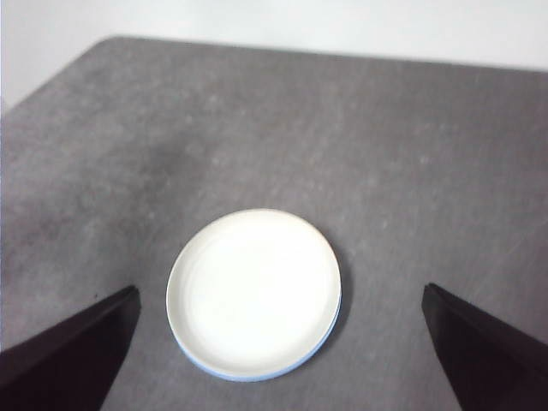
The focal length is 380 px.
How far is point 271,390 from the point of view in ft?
1.322

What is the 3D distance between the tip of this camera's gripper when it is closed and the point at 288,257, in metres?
0.369

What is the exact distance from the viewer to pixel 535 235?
1.556 feet

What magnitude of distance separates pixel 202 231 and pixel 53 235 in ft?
0.778

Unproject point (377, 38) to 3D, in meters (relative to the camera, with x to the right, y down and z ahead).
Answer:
(0.182, -0.315, 0.734)

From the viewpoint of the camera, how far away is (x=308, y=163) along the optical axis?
60.2 centimetres

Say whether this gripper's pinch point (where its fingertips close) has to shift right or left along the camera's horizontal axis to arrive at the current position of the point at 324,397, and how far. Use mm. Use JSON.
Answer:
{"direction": "right", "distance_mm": 44}

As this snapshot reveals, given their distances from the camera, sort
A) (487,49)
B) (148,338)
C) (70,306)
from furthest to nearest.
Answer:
1. (487,49)
2. (70,306)
3. (148,338)

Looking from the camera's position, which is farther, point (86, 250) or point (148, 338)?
point (86, 250)

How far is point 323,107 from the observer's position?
2.251 feet

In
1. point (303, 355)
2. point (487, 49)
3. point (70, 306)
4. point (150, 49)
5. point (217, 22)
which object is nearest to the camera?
point (303, 355)

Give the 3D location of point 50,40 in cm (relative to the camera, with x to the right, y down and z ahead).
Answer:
(-64.7, -45.9, 108.4)

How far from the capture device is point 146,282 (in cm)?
50.0

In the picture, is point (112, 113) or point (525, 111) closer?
point (525, 111)

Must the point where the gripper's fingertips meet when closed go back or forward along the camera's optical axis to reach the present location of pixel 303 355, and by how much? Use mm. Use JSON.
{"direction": "forward", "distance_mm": 275}

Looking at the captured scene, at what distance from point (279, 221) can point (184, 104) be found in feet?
1.202

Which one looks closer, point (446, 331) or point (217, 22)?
point (446, 331)

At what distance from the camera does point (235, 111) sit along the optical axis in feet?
2.322

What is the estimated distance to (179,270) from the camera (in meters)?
0.485

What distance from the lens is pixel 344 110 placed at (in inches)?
26.52

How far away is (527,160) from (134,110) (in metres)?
0.672

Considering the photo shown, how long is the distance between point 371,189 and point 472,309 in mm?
459

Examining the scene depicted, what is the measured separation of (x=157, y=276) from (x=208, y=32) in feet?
1.988

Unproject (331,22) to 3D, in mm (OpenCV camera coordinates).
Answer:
(98, -349, 744)

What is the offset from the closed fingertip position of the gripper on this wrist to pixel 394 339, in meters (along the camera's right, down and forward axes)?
(0.121, 0.116, 0.295)

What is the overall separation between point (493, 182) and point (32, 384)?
573 millimetres

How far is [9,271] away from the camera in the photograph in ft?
1.762
